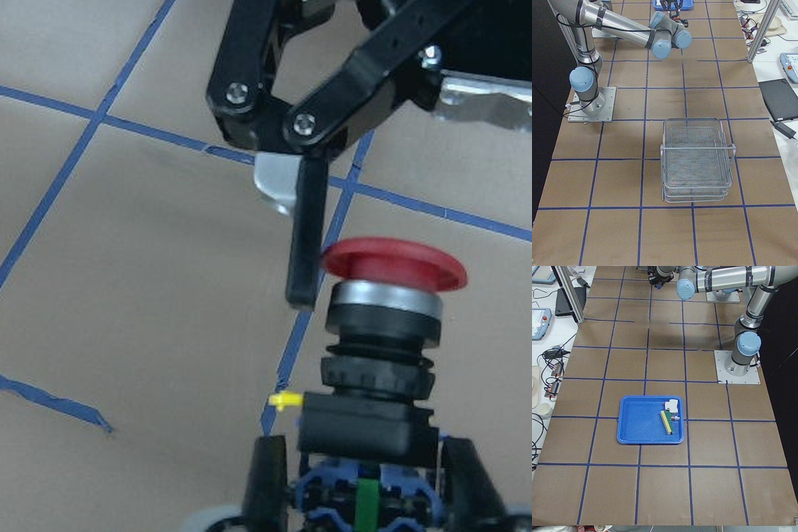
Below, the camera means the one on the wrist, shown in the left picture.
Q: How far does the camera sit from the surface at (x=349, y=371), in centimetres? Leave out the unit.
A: 14.4
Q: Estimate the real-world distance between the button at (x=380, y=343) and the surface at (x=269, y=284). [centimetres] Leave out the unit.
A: 35.5
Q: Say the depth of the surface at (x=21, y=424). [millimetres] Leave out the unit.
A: 464
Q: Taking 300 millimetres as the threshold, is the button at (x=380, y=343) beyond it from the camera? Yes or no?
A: no
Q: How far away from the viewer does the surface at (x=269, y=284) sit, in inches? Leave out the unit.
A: 19.7
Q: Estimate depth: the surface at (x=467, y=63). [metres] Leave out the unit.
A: 0.159
